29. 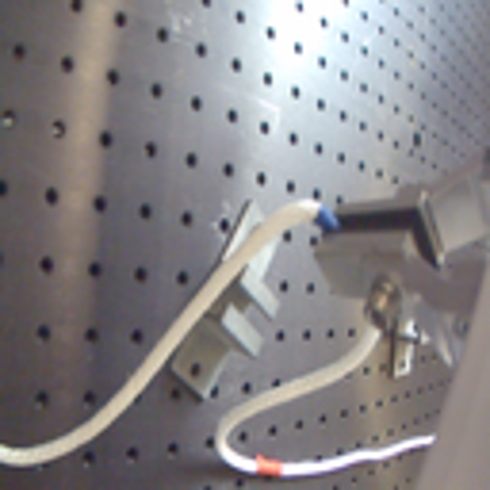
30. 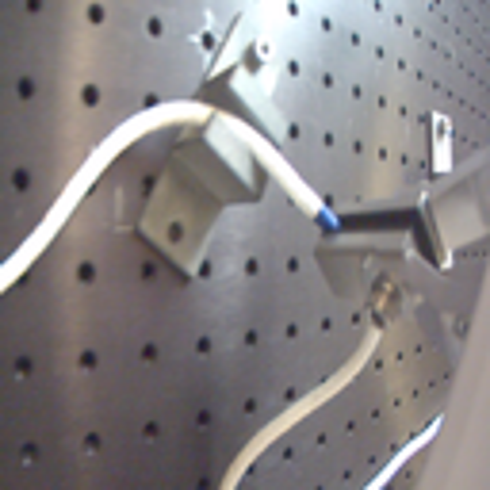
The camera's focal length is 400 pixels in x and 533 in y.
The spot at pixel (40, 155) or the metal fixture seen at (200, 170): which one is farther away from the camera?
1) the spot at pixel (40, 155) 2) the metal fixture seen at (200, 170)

2

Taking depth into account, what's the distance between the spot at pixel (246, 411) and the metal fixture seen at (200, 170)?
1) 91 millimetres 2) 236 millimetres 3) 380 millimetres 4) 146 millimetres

1

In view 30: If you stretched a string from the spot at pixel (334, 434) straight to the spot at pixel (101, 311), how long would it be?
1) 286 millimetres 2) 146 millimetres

2

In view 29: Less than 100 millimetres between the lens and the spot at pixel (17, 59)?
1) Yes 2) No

2

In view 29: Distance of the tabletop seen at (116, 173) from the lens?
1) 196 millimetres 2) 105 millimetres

1

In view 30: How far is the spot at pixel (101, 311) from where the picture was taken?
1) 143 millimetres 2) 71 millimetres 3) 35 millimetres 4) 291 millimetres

1

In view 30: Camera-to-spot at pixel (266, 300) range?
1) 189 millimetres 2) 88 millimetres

1

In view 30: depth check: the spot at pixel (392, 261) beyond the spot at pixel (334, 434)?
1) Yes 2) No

2

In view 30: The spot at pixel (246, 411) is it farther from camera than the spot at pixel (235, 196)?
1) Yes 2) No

1

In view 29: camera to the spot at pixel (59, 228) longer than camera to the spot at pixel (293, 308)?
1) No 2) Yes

1

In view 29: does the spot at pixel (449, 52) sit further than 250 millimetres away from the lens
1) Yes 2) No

1

